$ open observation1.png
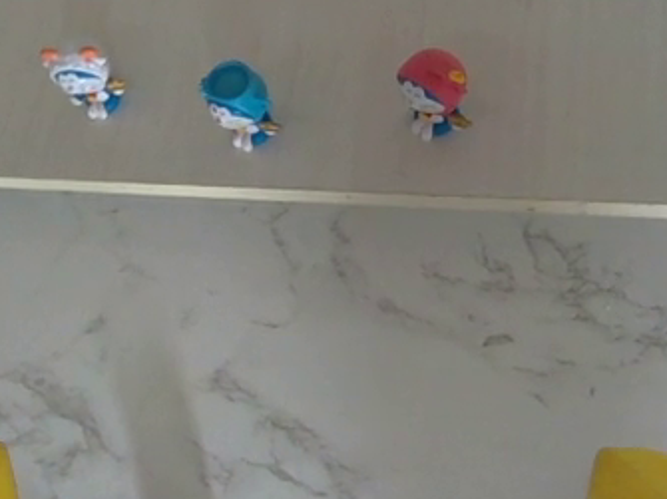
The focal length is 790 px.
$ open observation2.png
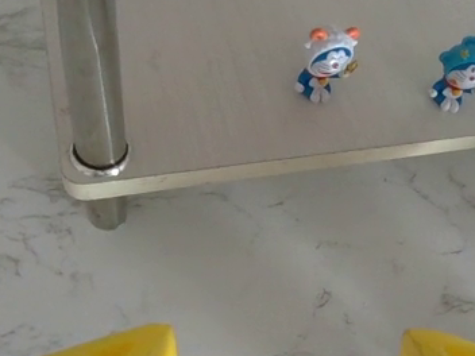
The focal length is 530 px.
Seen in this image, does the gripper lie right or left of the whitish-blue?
Left.
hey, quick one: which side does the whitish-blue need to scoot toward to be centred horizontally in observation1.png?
Right.
